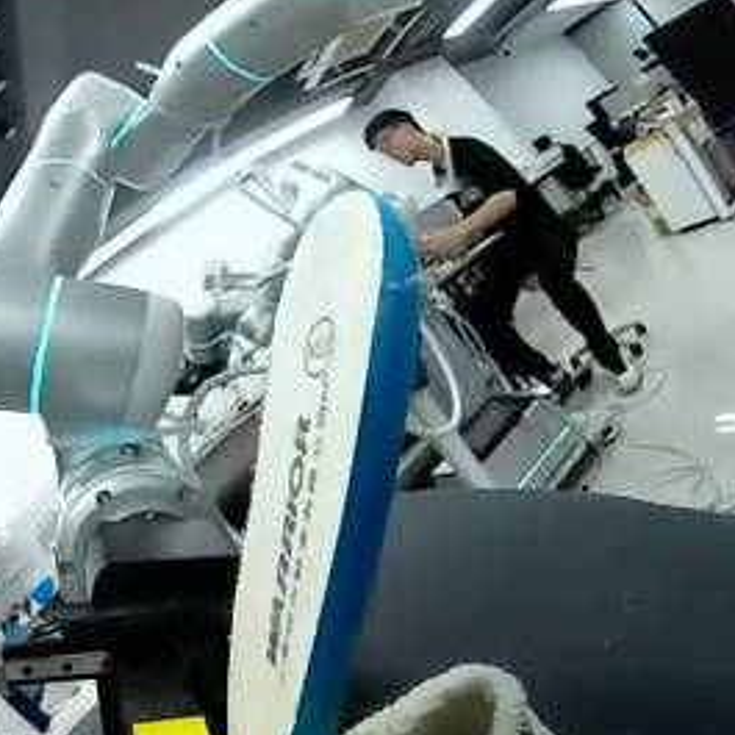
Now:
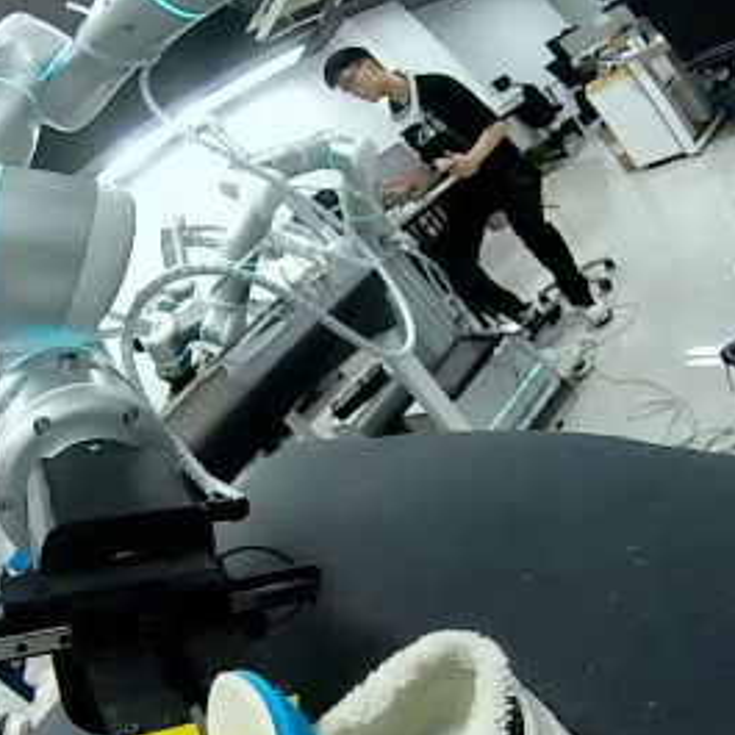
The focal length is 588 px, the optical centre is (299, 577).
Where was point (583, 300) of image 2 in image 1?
[614, 365]
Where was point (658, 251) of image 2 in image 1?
[689, 315]
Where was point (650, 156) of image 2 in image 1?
[684, 220]
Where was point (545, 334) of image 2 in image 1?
[574, 398]
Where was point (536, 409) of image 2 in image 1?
[563, 472]
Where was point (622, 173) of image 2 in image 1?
[657, 236]
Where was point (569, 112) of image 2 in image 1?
[608, 174]
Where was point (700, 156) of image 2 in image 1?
[733, 220]
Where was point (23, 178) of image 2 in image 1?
moved
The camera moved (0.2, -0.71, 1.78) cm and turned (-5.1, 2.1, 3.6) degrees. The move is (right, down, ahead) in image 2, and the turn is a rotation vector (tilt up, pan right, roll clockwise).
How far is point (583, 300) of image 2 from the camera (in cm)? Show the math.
Same point in image 1: (614, 365)
Lens distortion: too large to triangulate
Depth by eye ≈ 193.0 cm
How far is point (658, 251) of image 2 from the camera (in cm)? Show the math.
Same point in image 1: (689, 315)
Lens distortion: too large to triangulate
Depth by eye ≈ 188.8 cm
